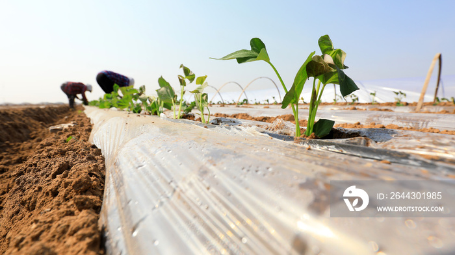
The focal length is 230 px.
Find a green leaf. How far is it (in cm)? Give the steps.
Position in the image: (249, 54)
Opposite edges: (210, 58), (265, 49)
Size in the image = sqrt((265 - 210)^2 + (58 - 49)^2) = 56 px
Actual size: about 8.9 cm
Depth = focal length * actual size / size in the image = 230 * 8.9 / 56 = 36.6 cm
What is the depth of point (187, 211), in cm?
20.6
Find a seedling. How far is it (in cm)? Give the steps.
Position in the image: (307, 70)
Opposite edges: (214, 58), (344, 96)
Size in the image = sqrt((344 - 214)^2 + (96 - 58)^2) = 135 px
Actual size: about 21.2 cm
Depth = focal length * actual size / size in the image = 230 * 21.2 / 135 = 36.1 cm
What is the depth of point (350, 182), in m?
0.19
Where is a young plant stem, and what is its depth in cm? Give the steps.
Position in the image: (292, 105)
Opposite edges: (268, 61), (299, 135)
Size in the image = sqrt((299 - 268)^2 + (135 - 61)^2) = 80 px
Actual size: about 14.2 cm
Depth = focal length * actual size / size in the image = 230 * 14.2 / 80 = 40.8 cm
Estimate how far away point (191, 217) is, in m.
0.20
